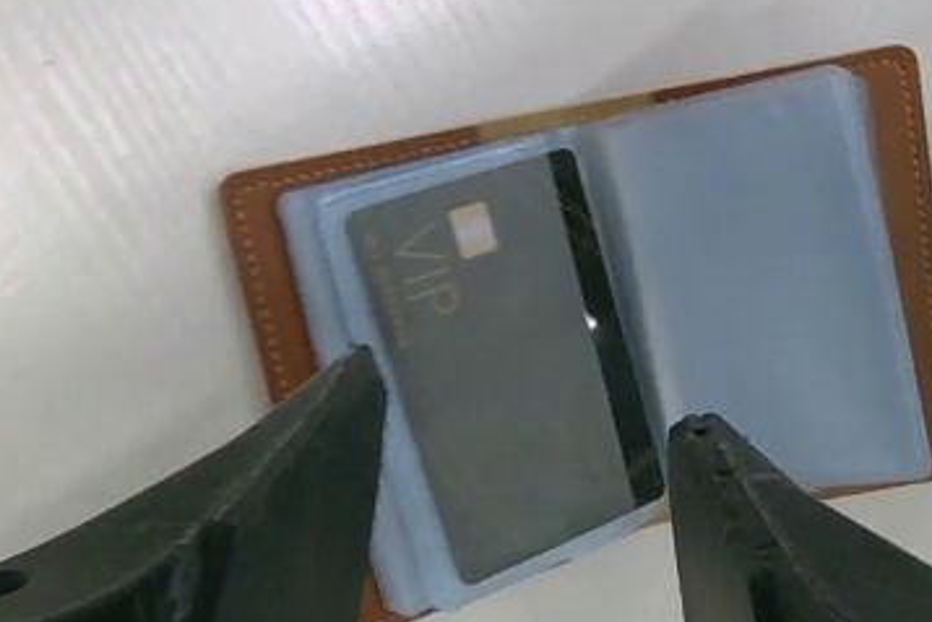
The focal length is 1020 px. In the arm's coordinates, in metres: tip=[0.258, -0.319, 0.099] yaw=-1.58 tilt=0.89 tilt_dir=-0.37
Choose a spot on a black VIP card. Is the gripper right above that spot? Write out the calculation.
Black VIP card: pixel (482, 269)
Where the gripper would land: (401, 380)
Error right in the image ≈ 0.018 m
Error up in the image ≈ 0.023 m
Image right, in the arm's axes = (cos(yaw), sin(yaw)) = (cos(-1.58), sin(-1.58)) = (-0.009, -1.000)
Image up, in the arm's axes = (-sin(yaw), cos(yaw)) = (1.000, -0.009)
Move = error right × image right + error up × image up = 0.018 × (-0.009, -1.000) + 0.023 × (1.000, -0.009) = (0.023, -0.018) m
Target = tip + move = (0.258, -0.319) + (0.023, -0.018) = (0.281, -0.337) m
Length of the move = √(0.023² + (-0.018)²) = 0.029 m
Lined up (within 0.02 m)? 0.029 ≥ 0.02, so no
